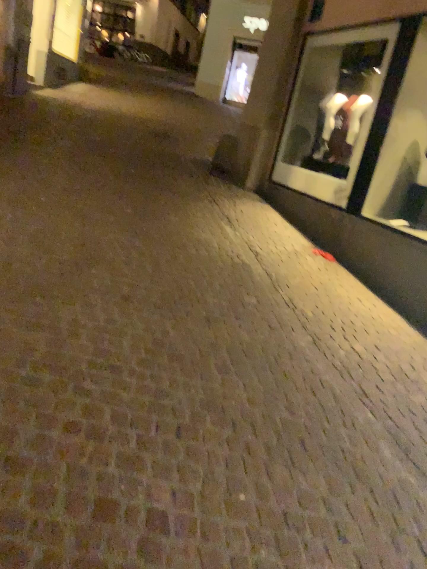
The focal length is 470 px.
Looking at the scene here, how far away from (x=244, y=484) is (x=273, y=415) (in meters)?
0.51

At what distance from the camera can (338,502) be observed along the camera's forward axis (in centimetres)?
188

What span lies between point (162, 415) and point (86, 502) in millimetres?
555

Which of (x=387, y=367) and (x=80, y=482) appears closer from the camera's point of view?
(x=80, y=482)

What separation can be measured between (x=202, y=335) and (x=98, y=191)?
248cm

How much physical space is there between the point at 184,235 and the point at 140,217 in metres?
0.45

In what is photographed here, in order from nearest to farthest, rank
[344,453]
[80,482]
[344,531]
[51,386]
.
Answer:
[80,482], [344,531], [51,386], [344,453]

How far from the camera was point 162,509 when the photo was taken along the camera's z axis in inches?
62.3

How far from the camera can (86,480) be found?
1585mm

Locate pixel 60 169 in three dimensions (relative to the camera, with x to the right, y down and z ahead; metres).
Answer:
(-1.59, -1.14, 4.92)

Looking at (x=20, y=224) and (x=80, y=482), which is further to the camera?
(x=20, y=224)

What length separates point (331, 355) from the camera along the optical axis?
3.00 meters

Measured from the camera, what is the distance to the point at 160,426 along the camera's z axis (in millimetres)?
1948

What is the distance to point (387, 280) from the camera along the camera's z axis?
166 inches

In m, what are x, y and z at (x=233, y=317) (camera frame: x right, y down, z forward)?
(0.14, 0.26, 3.10)

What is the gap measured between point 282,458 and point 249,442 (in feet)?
0.50

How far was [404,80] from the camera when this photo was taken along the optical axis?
4.28 m

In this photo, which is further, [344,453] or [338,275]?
[338,275]

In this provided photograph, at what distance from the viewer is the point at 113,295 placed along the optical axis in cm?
287

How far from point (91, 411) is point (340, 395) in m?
1.39

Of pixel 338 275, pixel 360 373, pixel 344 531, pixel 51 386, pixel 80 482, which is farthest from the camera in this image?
pixel 338 275

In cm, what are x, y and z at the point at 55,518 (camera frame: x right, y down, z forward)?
(-47, 72, 142)

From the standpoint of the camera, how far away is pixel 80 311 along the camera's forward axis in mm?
2584
